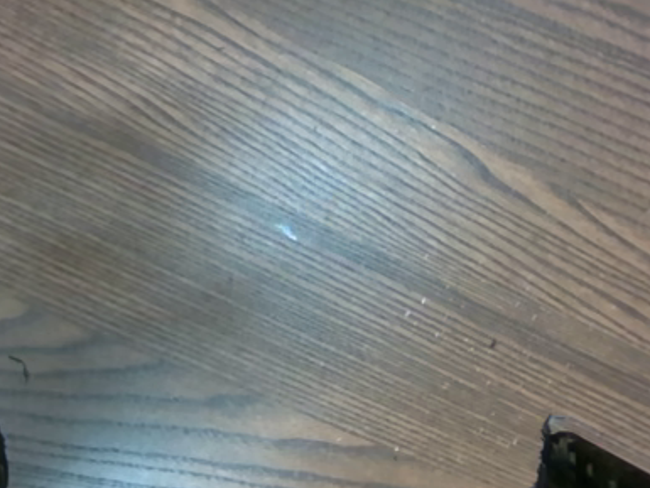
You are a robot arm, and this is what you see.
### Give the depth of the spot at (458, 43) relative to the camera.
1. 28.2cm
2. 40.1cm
1. 28.2cm

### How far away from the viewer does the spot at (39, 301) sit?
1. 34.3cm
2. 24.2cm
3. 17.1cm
2. 24.2cm

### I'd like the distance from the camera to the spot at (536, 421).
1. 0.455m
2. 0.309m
2. 0.309m

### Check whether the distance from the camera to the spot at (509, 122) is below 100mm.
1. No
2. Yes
1. No

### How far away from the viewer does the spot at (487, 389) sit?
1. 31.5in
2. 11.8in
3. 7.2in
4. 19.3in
2. 11.8in

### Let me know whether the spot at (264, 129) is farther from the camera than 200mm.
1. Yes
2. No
1. Yes

